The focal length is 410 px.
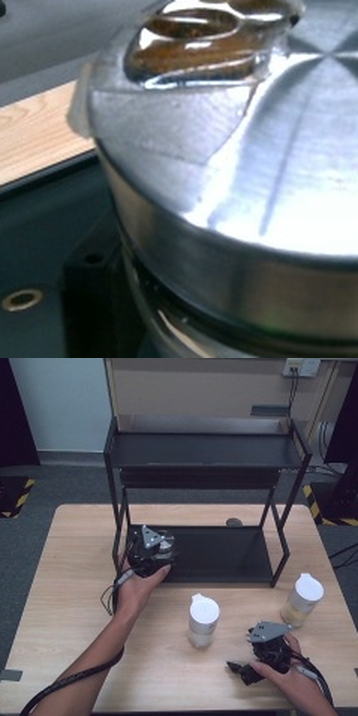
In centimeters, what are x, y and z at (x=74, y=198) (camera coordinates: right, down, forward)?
(-5.2, 1.0, 22.0)

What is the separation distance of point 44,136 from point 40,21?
5.683 feet

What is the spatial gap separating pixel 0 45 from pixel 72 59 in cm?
33.7

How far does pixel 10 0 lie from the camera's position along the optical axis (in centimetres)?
200.3

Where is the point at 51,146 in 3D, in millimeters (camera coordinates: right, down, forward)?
(-74, -19, 257)

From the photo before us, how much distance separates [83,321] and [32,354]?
1.8cm

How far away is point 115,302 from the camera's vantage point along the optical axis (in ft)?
0.249

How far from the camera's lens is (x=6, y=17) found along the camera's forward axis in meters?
1.879

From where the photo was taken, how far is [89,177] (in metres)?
0.228

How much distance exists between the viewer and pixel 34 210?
0.714ft

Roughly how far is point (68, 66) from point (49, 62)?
8.7cm

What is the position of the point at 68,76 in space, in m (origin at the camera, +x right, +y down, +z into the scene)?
(-0.367, -0.350, 1.482)

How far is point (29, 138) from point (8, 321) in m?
0.212

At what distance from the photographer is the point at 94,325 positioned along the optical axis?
0.255 ft

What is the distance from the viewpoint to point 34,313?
69 mm

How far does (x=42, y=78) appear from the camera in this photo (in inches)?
59.21

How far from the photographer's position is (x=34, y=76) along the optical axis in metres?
1.517
